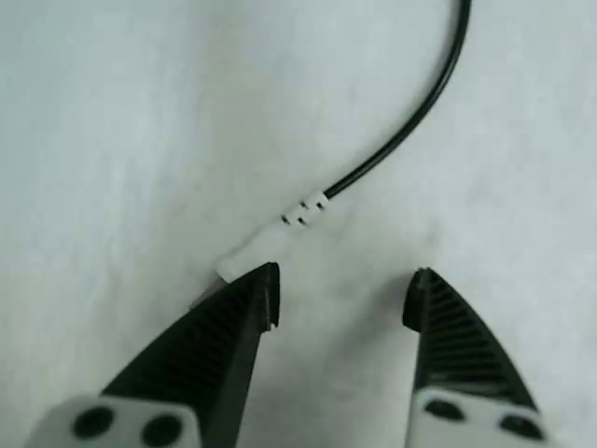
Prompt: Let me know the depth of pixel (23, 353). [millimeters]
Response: 205 millimeters, roughly.

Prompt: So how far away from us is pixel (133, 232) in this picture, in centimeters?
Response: Somewhere near 18.9 centimeters.

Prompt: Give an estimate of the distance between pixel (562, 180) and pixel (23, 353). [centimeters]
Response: 23.8 centimeters or so.

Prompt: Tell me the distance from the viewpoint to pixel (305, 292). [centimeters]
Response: Somewhere near 15.7 centimeters.

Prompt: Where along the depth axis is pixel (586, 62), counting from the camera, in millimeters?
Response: Pixel (586, 62) sits about 128 millimeters away.

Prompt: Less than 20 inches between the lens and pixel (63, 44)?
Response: yes

